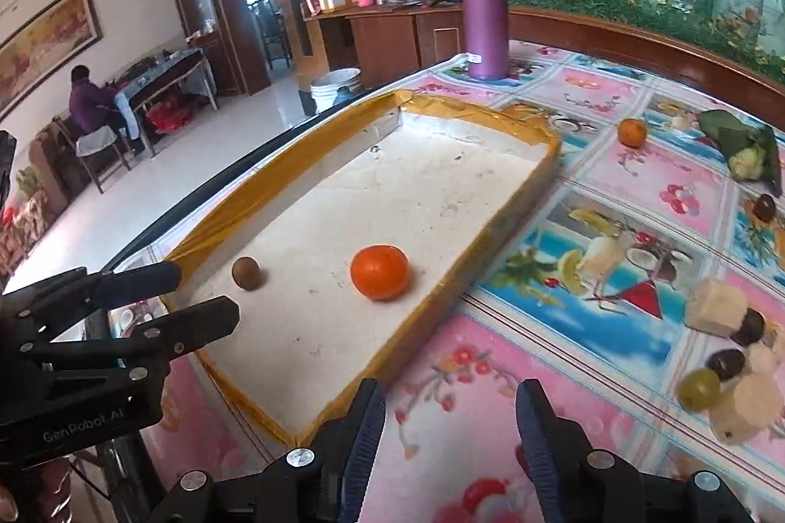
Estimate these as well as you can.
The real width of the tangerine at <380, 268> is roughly 3.5 cm.
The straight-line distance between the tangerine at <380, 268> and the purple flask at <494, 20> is 41.2 cm.
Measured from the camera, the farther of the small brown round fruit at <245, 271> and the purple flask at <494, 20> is the purple flask.
